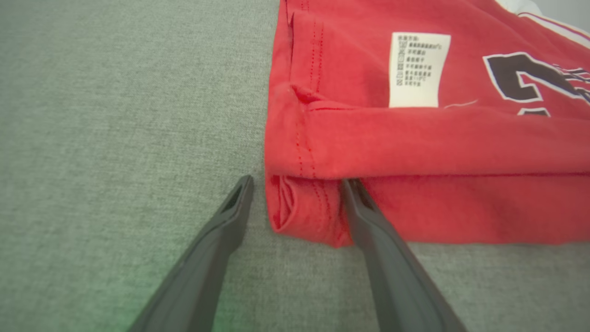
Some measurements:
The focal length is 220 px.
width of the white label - 0.025 meters.
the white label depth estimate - 0.096 meters.
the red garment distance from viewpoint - 0.092 meters.
